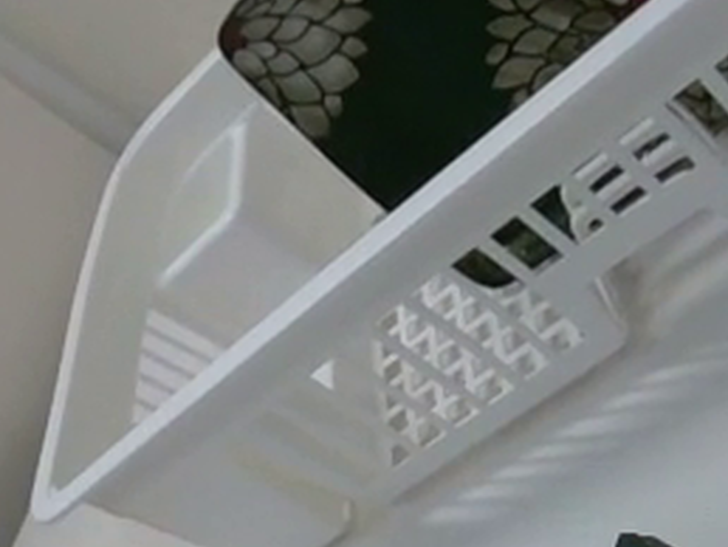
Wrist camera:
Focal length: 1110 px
Q: Which has the larger distance to the camera, the surface at (153, 71) or the surface at (633, 159)?
A: The surface at (153, 71)
Q: what is distance of the surface at (227, 232) to the camera
Give it in m.
A: ~0.639 m
Q: The surface at (308, 224) and the surface at (46, 359): how much farther off is the second one, in m?
A: ~0.340 m
